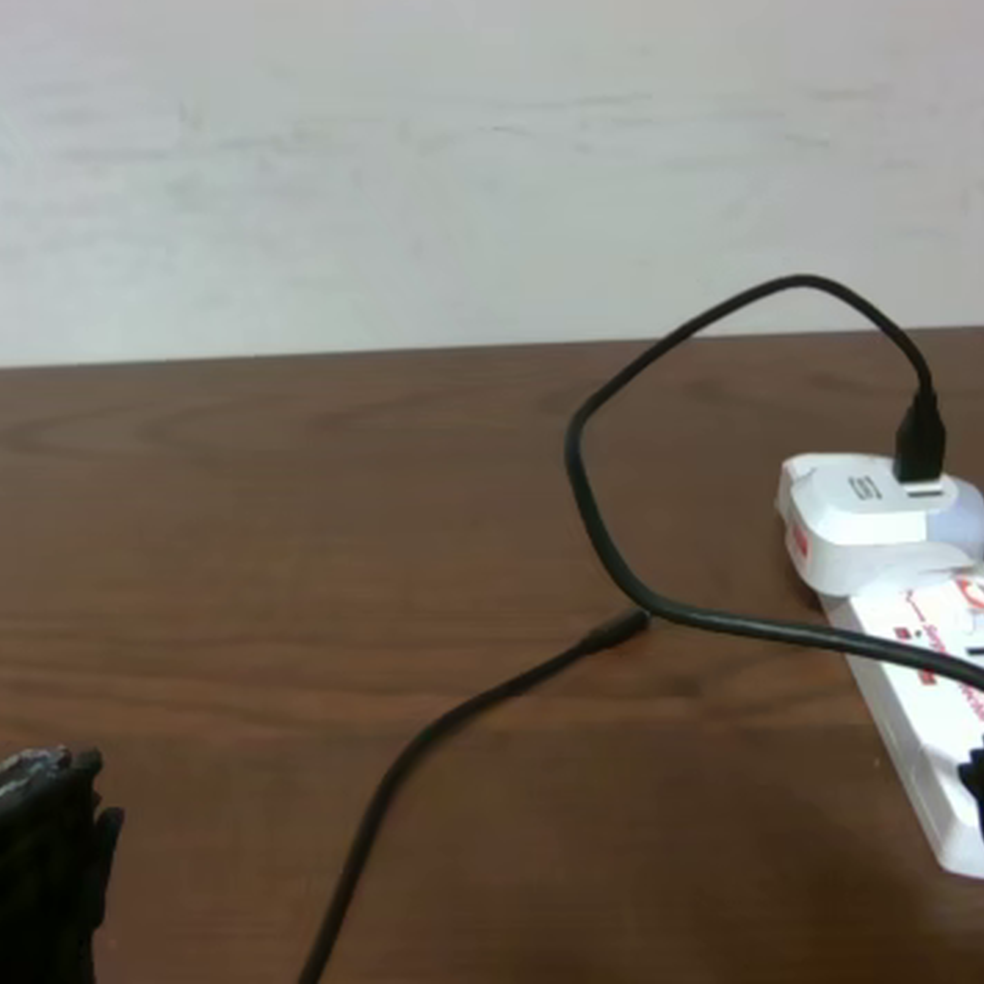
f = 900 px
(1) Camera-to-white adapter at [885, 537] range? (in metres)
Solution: 0.328
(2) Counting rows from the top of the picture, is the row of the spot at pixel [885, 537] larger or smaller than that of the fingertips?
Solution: smaller
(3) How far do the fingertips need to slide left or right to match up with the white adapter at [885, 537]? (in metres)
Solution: 0.136 right
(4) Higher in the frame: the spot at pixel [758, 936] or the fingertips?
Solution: the fingertips
